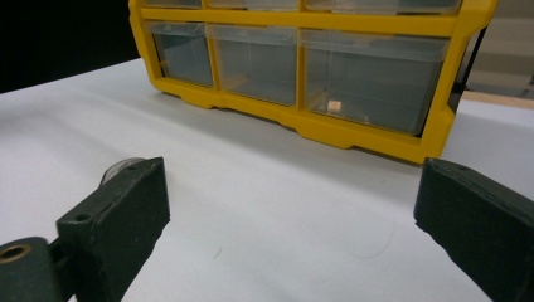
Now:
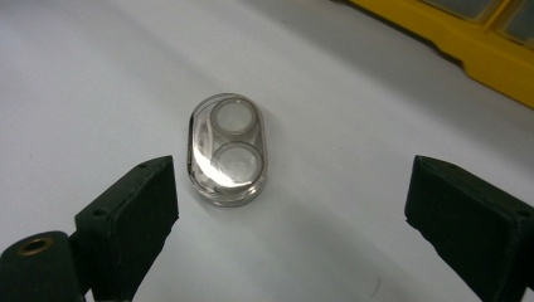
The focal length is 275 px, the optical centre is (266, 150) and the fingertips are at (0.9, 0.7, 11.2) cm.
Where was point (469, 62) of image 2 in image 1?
[298, 128]
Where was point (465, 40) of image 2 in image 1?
[290, 116]
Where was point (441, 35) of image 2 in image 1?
[278, 116]
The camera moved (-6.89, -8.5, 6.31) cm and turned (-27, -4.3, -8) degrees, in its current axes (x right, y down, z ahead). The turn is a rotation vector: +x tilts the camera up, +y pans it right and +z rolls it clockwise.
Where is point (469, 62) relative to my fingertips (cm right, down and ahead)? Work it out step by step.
In image 1: (298, 128)
Lens distortion: small
Without the rotation = (298, 128) rotated by (27, 4.3, 8) degrees = (340, -12)
Parallax in x = 340 - 469 = -129 px
Pixels from centre = 340 - 266 = 74 px
Depth = (focal length × move right - pixels from centre × move ahead) / parallax = (275 × (-6.89) - 74 × 6.31) / (-129) = (-1894.75 - 466.94) / (-129) = -2361.69 / (-129) = 18.3 cm
Right of the camera ≈ 13.7 cm
Down from the camera ≈ -6.0 cm
Offset = (right, down, depth) - fingertips = (13.7, -6.0, 18.3) - (0.9, 0.7, 11.2) = (12.8, -6.7, 7.1) cm
Between the fingers? no
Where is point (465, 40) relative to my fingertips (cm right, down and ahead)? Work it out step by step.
In image 1: (290, 116)
Lens distortion: small
Without the rotation = (290, 116) rotated by (27, 4.3, 8) degrees = (334, -30)
Parallax in x = 334 - 465 = -131 px
Pixels from centre = 334 - 266 = 68 px
Depth = (focal length × move right - pixels from centre × move ahead) / parallax = (275 × (-6.89) - 68 × 6.31) / (-131) = (-1894.75 - 429.08) / (-131) = -2323.83 / (-131) = 17.7 cm
Right of the camera ≈ 13.0 cm
Down from the camera ≈ -7.2 cm
Offset = (right, down, depth) - fingertips = (13.0, -7.2, 17.7) - (0.9, 0.7, 11.2) = (12.1, -7.9, 6.5) cm
Between the fingers? no
